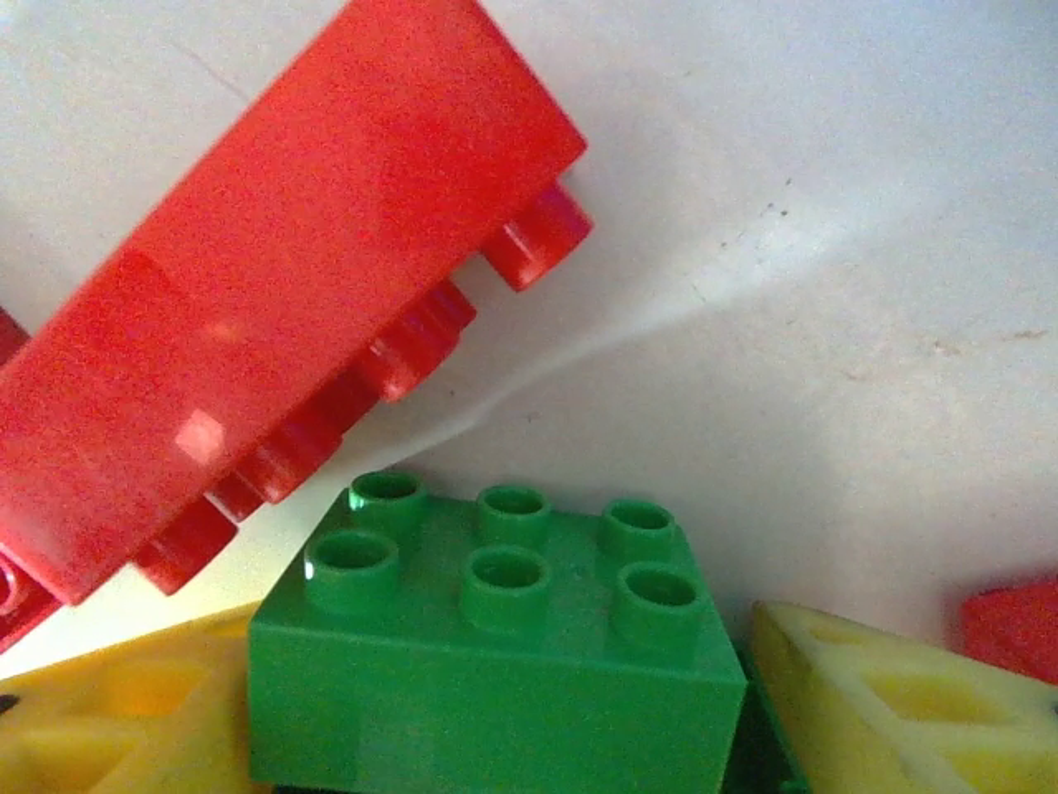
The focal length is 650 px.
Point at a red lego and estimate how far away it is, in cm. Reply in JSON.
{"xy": [281, 296], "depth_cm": 5.2}
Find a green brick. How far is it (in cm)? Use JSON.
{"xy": [508, 644], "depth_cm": 6.3}
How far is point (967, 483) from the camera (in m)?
0.088
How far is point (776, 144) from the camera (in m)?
0.076
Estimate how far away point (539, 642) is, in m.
0.064
